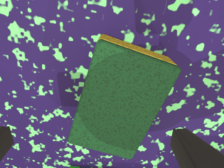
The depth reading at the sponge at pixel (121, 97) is five inches.
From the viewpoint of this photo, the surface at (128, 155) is six inches away.
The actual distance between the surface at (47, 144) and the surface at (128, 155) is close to four inches.
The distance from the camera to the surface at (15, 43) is five inches.
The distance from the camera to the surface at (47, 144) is seven inches.
